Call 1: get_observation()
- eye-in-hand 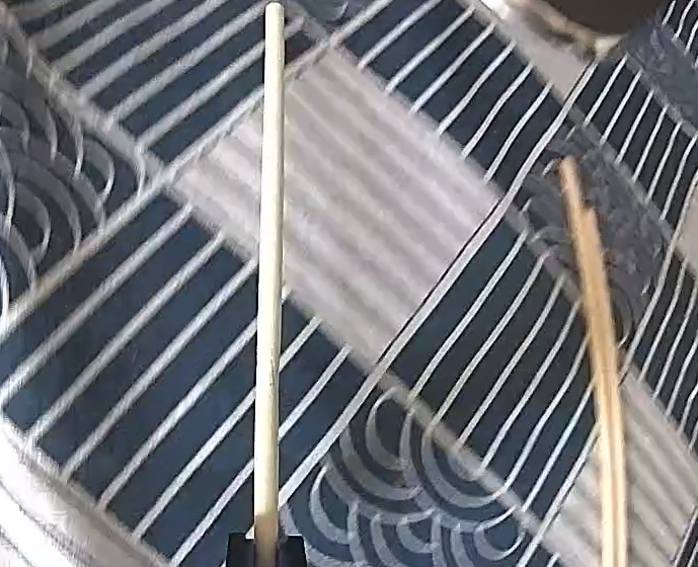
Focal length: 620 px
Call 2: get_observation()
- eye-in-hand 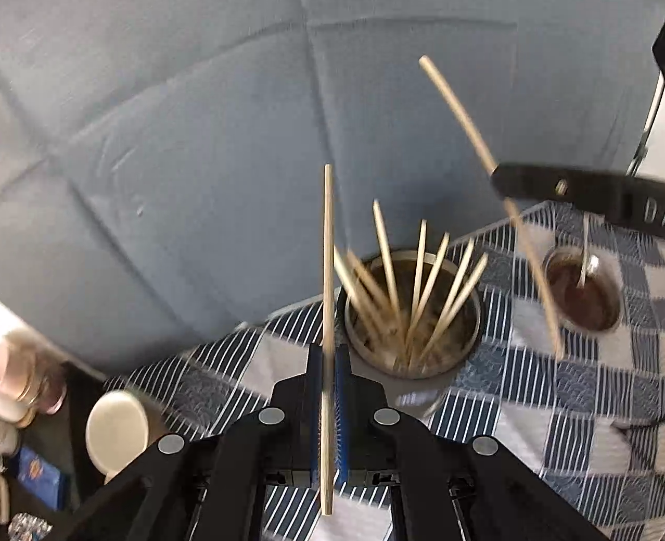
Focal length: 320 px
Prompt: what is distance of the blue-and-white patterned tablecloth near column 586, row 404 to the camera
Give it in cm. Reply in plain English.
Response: The blue-and-white patterned tablecloth near column 586, row 404 appears at a camera distance of 28.1cm.

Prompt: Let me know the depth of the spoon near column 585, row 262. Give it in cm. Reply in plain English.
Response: The camera's distance to the spoon near column 585, row 262 comes out to 35.9cm.

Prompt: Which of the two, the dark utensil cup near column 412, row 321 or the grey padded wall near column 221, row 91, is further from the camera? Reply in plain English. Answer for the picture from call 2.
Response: Seen from the camera, of the dark utensil cup near column 412, row 321 and the grey padded wall near column 221, row 91 the further one is the dark utensil cup.

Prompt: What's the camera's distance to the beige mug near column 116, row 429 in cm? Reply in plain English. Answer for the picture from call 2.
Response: From the lens, the beige mug near column 116, row 429 is about 27.8cm away.

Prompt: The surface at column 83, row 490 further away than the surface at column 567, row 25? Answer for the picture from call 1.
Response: no

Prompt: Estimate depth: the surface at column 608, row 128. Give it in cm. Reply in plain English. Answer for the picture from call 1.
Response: The range from the camera to the surface at column 608, row 128 is 22.1cm.

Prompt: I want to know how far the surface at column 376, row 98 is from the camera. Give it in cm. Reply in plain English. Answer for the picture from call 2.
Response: Measured from the camera, the surface at column 376, row 98 is 22.5cm away.

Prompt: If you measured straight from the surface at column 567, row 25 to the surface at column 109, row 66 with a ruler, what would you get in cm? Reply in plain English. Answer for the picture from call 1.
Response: The actual distance between the surface at column 567, row 25 and the surface at column 109, row 66 is close to 18.2cm.

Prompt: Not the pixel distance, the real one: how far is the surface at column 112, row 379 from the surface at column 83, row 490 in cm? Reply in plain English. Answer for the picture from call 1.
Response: A straight line from the surface at column 112, row 379 to the surface at column 83, row 490 would be 2.4cm long.

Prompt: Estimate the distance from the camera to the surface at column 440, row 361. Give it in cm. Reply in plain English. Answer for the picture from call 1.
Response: Measured from the camera, the surface at column 440, row 361 is 15.6cm away.

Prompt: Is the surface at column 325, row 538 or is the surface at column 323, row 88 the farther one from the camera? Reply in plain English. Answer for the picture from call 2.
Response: Of the surface at column 325, row 538 and the surface at column 323, row 88, the camera is farther from the surface at column 325, row 538.

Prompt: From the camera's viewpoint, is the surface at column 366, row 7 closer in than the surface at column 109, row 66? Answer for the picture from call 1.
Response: no

